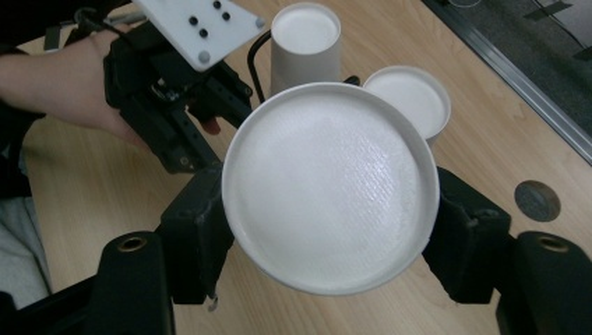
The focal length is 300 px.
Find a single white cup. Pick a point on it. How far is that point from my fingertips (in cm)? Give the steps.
Where the fingertips would meet: pixel (319, 184), depth ≈ 11.2 cm
Single white cup: pixel (331, 184), depth ≈ 8.0 cm
Forward = object depth − fingertip depth = 8.0 − 11.2 = -3.2 cm
Right of the fingertips ≈ 0.1 cm
Down from the fingertips ≈ -0.2 cm
Total distance = √(forward² + right² + down²) = √((-3.2)² + 0.1² + (-0.2)²) = 3.2 cm
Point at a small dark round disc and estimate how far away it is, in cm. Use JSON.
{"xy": [536, 200], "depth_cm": 34.9}
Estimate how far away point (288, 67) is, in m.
0.25
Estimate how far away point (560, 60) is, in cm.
121.7
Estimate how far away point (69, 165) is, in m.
0.37
